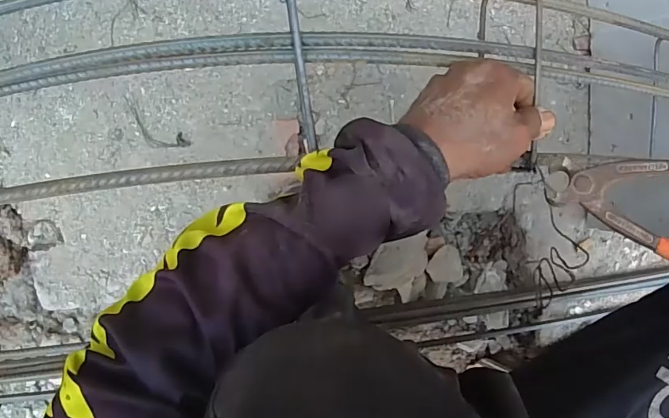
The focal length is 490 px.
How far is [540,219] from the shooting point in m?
0.619

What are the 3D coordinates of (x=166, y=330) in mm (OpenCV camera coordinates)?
(-91, 61, 244)

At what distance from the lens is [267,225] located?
26.4cm

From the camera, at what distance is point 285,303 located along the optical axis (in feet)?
0.858

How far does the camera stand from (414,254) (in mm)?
655

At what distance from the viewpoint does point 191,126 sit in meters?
0.478

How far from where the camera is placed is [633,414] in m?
0.345

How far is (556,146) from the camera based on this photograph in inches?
23.70

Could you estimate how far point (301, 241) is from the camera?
0.262 m

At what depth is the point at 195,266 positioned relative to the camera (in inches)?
10.31

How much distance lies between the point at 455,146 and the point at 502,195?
1.192 ft

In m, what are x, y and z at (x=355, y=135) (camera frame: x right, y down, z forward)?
(0.011, -0.042, 0.277)

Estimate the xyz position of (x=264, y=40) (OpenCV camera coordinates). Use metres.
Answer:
(-0.045, -0.102, 0.284)
